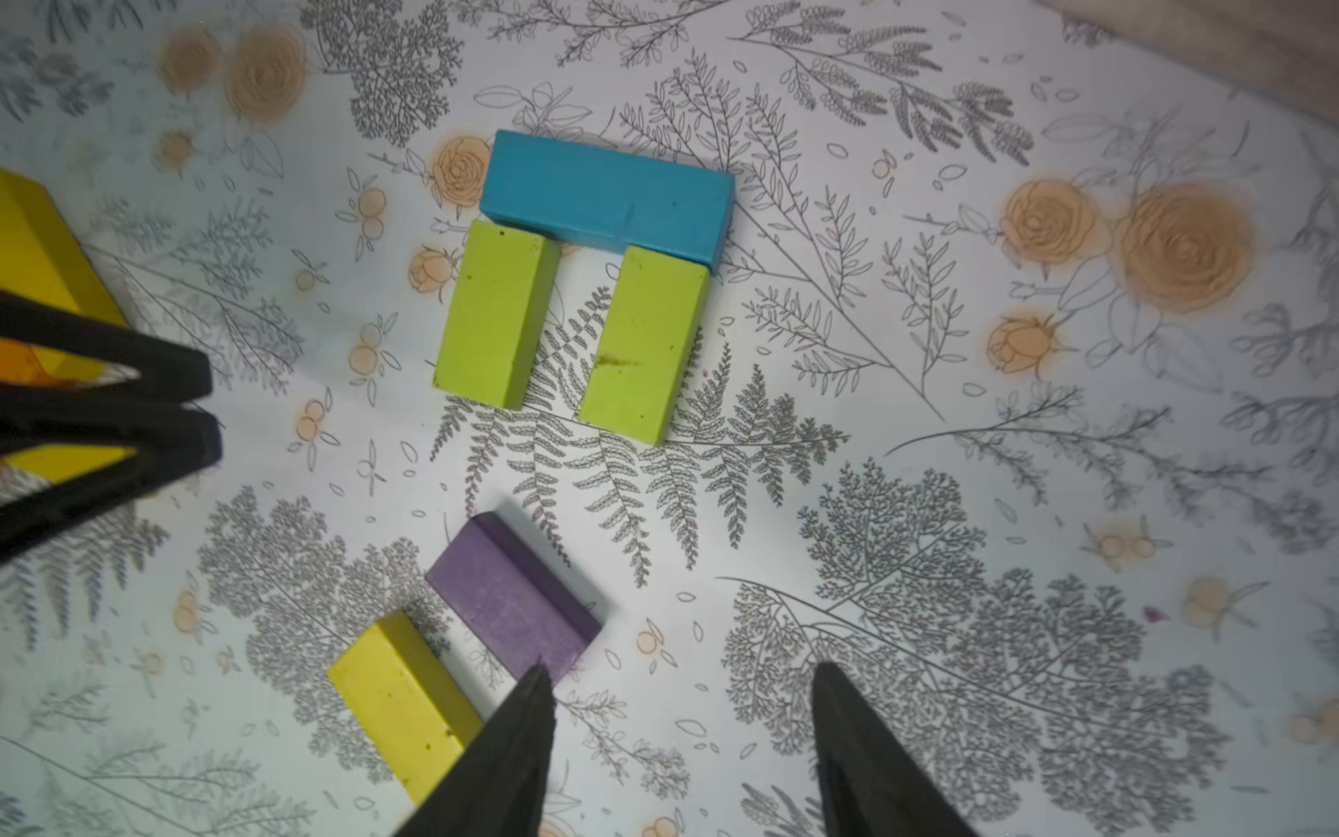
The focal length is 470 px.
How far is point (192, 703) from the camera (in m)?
0.200
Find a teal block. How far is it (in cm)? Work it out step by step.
Location: (588, 196)
Edge pixels: (487, 175), (727, 224)
Size in the image = sqrt((727 - 487)^2 + (224 - 175)^2) = 245 px
True size ≈ 9.1 cm
Depth = focal length * true size / size in the image = 470 * 9.1 / 245 = 17.5 cm
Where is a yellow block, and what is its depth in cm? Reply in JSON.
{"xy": [406, 702], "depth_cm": 17.2}
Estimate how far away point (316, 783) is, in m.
0.191
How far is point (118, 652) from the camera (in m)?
0.206
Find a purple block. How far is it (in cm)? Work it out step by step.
Location: (490, 577)
Edge pixels: (454, 539), (571, 666)
Size in the image = sqrt((571 - 454)^2 + (666 - 539)^2) = 173 px
True size ≈ 6.0 cm
Depth = focal length * true size / size in the image = 470 * 6.0 / 173 = 16.3 cm
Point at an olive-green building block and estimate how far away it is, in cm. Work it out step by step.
Location: (509, 266)
Edge pixels: (450, 303), (542, 327)
Size in the image = sqrt((542 - 450)^2 + (327 - 303)^2) = 95 px
True size ≈ 3.4 cm
Depth = focal length * true size / size in the image = 470 * 3.4 / 95 = 16.8 cm
